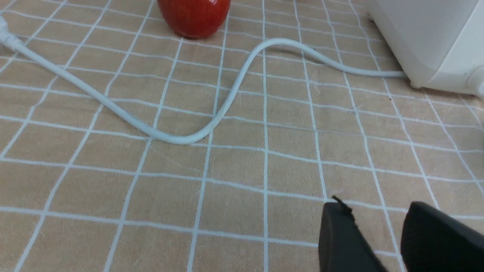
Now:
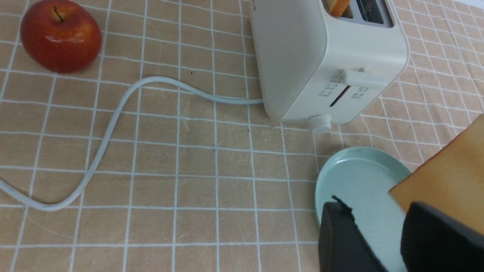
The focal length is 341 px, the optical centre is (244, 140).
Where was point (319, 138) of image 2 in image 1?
[480, 115]
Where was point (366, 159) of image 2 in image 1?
out of view
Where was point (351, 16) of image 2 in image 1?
out of view
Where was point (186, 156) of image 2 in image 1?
[323, 115]
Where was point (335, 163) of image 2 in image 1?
out of view
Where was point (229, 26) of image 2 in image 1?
[345, 20]
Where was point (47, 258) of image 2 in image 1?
[171, 189]
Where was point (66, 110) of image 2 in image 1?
[192, 64]
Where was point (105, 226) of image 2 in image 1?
[238, 166]
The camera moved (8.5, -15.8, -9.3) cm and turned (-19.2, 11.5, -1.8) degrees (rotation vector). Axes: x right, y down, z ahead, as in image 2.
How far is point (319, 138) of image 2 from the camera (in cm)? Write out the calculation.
In image 1: (480, 115)
Lens distortion: small
With the camera's turn undone = (480, 115) rotated by (19.2, -11.5, 1.8) degrees = (405, 9)
Shift in y = 9 − 138 = -129 px
Pixels from centre = 9 − 140 = -131 px
Depth = (focal length × move down − pixels from centre × move ahead) ÷ shift = (341 × (-15.8) − (-131) × (-9.3)) ÷ (-129) = (-5387.8 − 1218.3) ÷ (-129) = -6606.1 ÷ (-129) = 51.2 cm
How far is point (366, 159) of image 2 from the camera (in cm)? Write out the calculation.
In image 1: out of view, so can't triangulate
Estimated depth ≈ 50.5 cm
